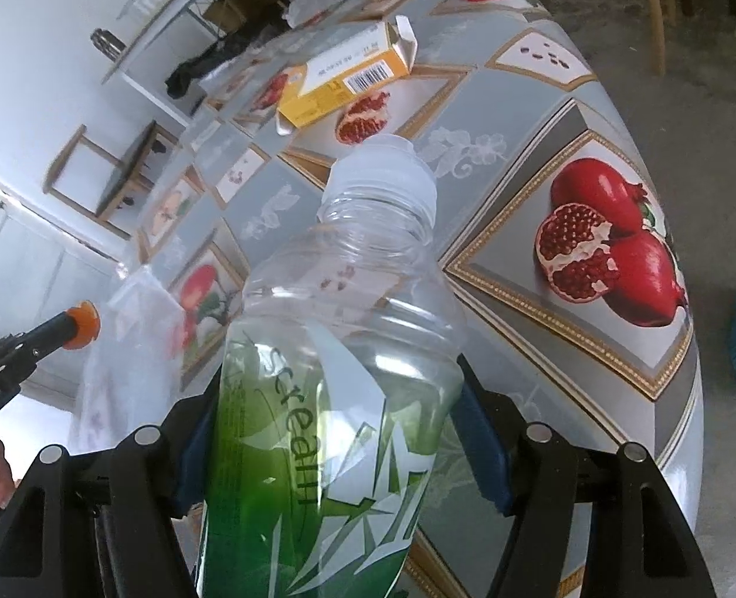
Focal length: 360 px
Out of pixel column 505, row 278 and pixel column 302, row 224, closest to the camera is pixel column 505, row 278.
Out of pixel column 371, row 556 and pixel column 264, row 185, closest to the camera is pixel column 371, row 556.
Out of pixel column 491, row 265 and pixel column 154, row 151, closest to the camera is pixel column 491, row 265.
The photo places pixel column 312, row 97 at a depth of 26.5 centimetres.
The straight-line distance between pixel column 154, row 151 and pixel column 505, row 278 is 168.5 centimetres.
